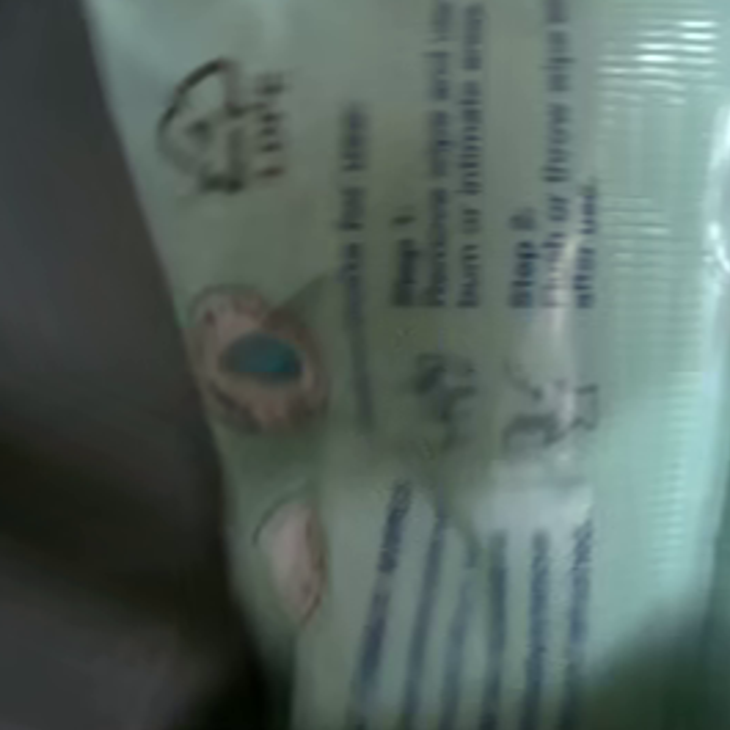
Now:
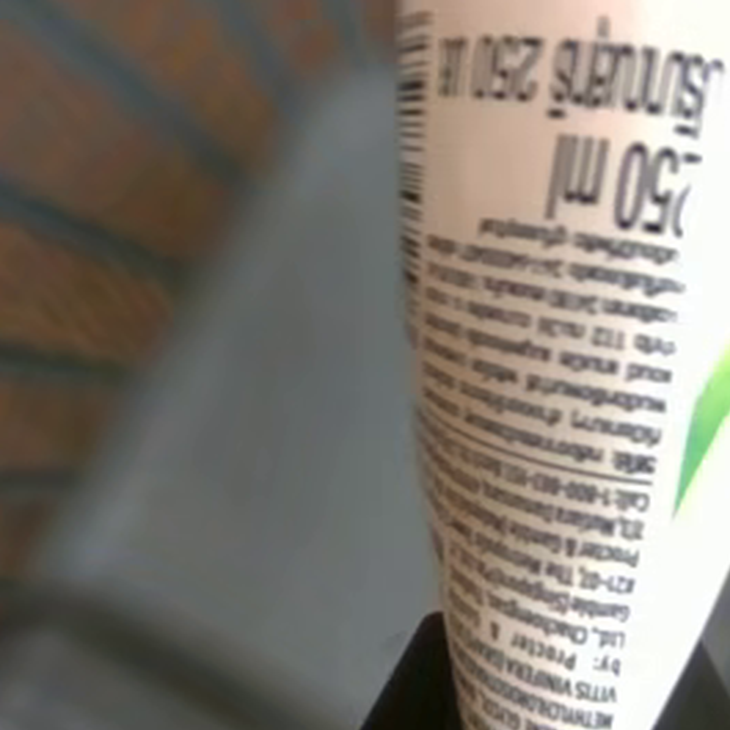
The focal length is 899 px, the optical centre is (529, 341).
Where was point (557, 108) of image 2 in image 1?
moved
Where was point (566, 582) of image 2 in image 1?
moved
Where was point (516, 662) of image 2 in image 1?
moved
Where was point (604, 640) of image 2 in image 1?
moved
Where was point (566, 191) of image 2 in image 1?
moved
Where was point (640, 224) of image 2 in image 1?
moved
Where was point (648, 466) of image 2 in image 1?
moved
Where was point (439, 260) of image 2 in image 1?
moved
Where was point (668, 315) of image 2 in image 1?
moved
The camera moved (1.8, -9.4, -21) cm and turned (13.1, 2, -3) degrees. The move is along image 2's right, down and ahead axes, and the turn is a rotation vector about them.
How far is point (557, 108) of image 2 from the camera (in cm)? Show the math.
In image 1: it moved, so can't triangulate
Depth ≈ 5.3 cm
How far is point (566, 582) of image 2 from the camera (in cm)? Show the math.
In image 1: it moved, so can't triangulate
Depth ≈ 5.9 cm
